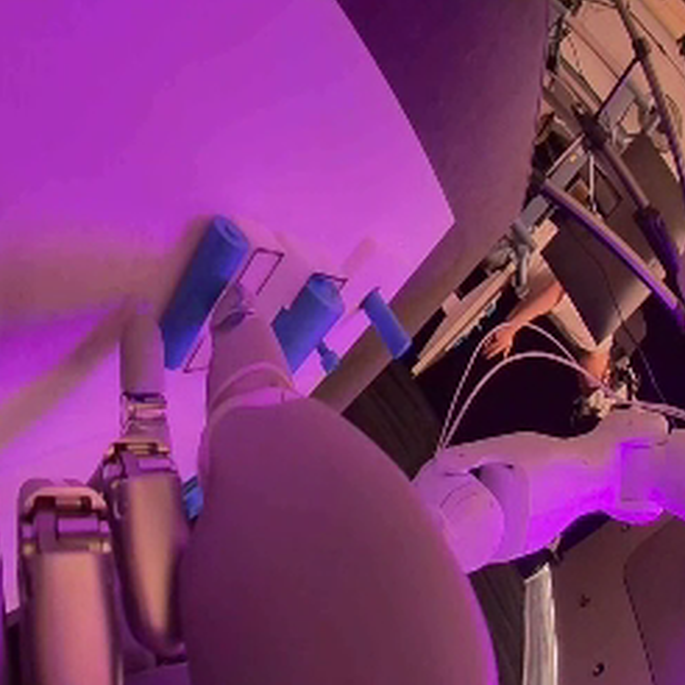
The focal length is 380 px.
Which sits closer to the camera, the blue bar seen at x=210, y=288 or point x=366, y=174, in this frame?
blue bar seen at x=210, y=288
Going by depth from the camera, is point x=107, y=402 the nearer one relative to point x=363, y=196? (Y/N)
Y.
Which one is closer up, point x=84, y=352 or point x=421, y=154?
point x=84, y=352
How far off is point x=268, y=174 from whoever took this picture in centimetres? Digits only.
12.6
If I'm looking through this camera, how far away is point x=190, y=265 in centimetres? Digits only.
12.2
